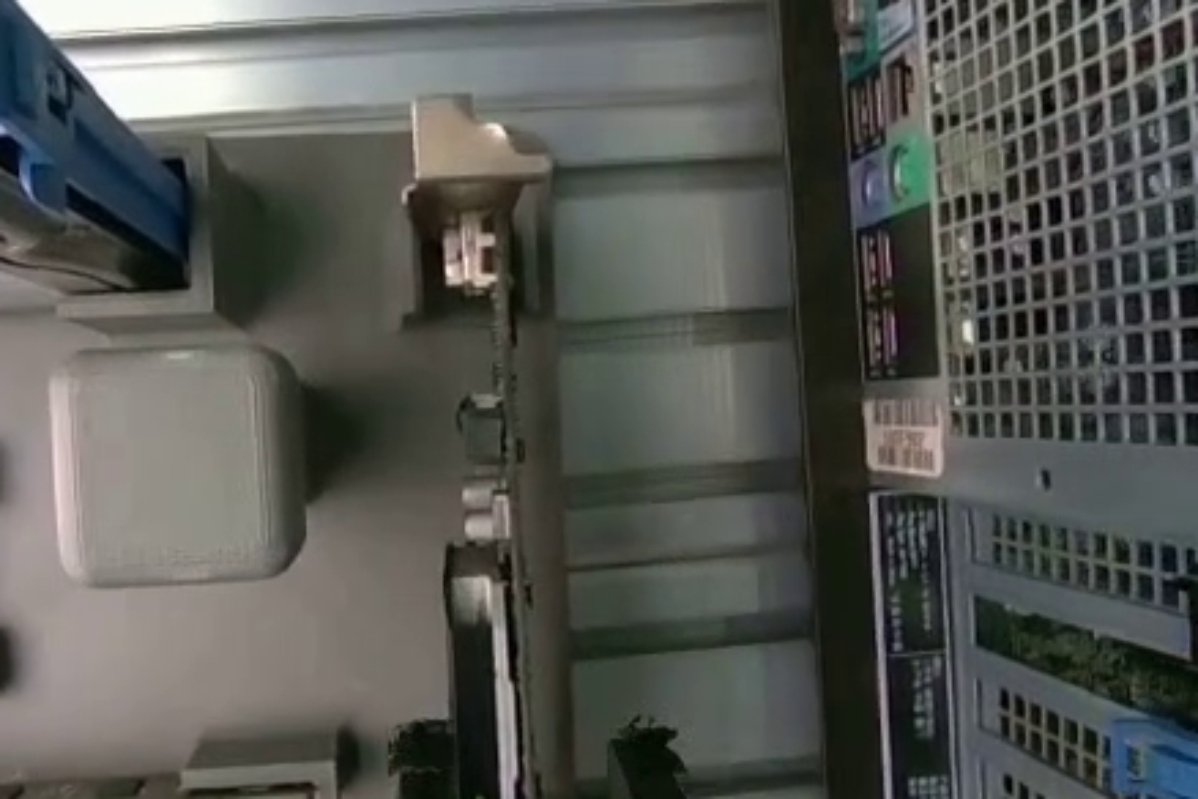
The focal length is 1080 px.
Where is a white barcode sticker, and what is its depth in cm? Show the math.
Pixel: (903, 425)
Opposite edges: (903, 398), (903, 474)
Span in pixels = 474 − 398 = 76 px
True span ≈ 1.7 cm
Distance from the camera = focal length × true span ÷ span in pixels = 1080 × 1.7 ÷ 76 = 24.2 cm
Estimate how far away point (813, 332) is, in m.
0.261
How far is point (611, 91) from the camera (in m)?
0.271
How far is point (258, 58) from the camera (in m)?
0.268
